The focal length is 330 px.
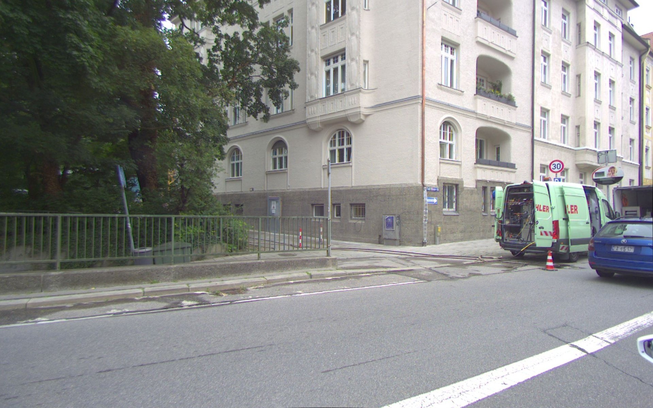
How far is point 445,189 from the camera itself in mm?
17070

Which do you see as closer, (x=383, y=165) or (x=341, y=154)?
(x=383, y=165)

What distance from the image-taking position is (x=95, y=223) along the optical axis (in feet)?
38.4

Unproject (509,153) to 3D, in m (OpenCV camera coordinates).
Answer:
(10.70, -3.02, 19.87)

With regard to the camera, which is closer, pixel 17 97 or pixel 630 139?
pixel 17 97

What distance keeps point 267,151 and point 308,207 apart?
534 centimetres

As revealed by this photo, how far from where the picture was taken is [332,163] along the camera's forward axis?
1862 cm

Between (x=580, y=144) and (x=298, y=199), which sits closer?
(x=298, y=199)

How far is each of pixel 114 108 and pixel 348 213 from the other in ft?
37.2

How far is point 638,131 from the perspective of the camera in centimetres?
3177

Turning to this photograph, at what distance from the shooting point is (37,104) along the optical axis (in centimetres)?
1120

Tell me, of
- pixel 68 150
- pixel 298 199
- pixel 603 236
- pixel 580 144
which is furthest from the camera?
pixel 580 144

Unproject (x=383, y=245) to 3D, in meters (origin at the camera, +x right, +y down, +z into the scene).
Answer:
(2.44, 1.68, 15.03)

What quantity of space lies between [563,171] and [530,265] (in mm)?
18770

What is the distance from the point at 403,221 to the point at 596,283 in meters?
9.14

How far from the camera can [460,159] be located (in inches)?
681

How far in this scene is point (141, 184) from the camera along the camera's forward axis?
15.4 m

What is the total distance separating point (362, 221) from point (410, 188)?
10.3 ft

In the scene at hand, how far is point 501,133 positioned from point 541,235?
11501mm

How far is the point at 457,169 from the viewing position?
679 inches

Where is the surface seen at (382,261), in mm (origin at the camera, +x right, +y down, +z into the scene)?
(1560, 1552, 9815)

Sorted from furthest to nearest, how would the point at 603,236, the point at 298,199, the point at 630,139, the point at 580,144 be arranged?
the point at 630,139
the point at 580,144
the point at 298,199
the point at 603,236

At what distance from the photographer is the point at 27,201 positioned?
11.4m
